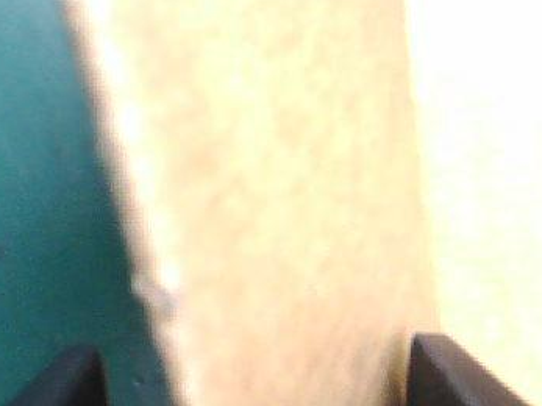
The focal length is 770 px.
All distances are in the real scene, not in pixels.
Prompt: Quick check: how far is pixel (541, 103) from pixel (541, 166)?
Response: 1.4 centimetres

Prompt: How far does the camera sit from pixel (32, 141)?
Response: 17.0 centimetres

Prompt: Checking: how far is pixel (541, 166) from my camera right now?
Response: 17.8 centimetres

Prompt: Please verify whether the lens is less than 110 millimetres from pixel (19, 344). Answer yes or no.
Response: no

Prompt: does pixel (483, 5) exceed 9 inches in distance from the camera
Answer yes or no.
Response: no

